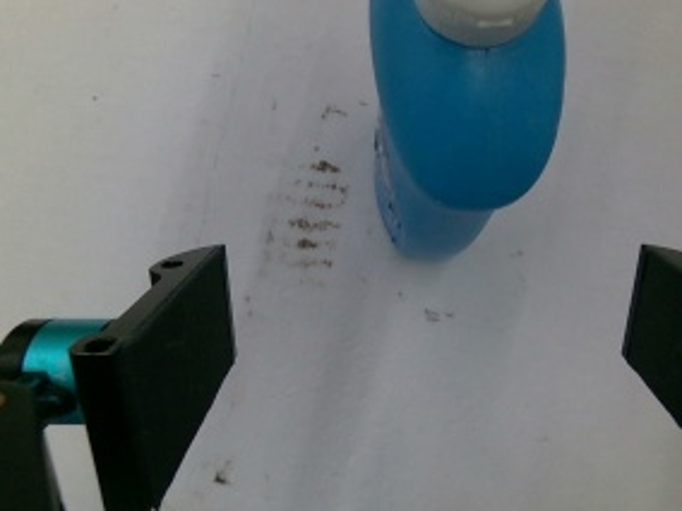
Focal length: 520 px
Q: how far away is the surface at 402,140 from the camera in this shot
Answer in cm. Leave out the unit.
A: 14.2
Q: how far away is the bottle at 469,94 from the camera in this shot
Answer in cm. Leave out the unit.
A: 12.8
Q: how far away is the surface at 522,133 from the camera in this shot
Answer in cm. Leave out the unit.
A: 13.3
